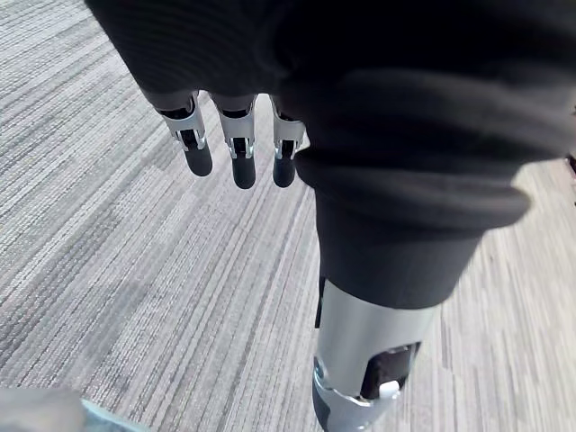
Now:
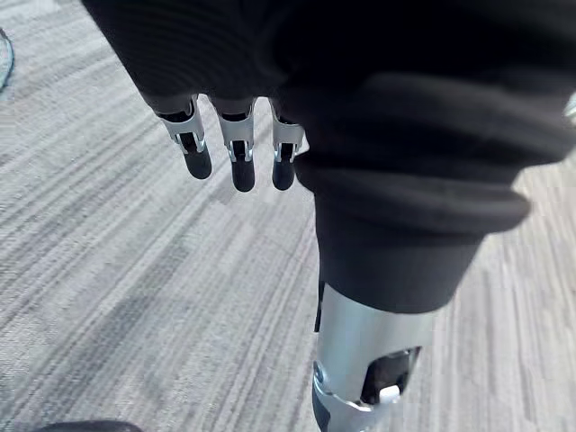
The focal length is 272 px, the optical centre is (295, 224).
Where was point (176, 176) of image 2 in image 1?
[103, 136]
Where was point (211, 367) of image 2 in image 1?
[147, 340]
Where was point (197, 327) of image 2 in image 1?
[132, 300]
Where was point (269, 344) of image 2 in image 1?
[212, 313]
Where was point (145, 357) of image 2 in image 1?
[71, 334]
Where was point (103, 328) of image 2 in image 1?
[19, 305]
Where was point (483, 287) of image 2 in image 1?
hidden
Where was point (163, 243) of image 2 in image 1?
[88, 211]
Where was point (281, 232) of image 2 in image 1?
[226, 202]
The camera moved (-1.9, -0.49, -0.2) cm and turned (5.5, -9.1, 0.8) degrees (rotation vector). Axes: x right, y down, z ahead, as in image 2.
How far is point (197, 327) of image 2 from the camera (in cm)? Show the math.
Match in image 1: (132, 300)
Lens distortion: small
Without the rotation = (132, 300) rotated by (-5.5, 9.1, -0.8) degrees = (183, 324)
Disparity in x = 183 - 197 = -14 px
Pixels from centre = 183 - 295 = -112 px
Depth = (focal length * move right - pixels from centre * move ahead) / disparity = (272 * (-1.9) - (-112) * (-0.2)) / (-14) = (-516.8 - 22.4) / (-14) = -539.2 / (-14) = 38.5 cm
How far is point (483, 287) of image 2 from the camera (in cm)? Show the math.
Match in image 1: hidden, so can't triangulate
Depth by eye: about 79.7 cm
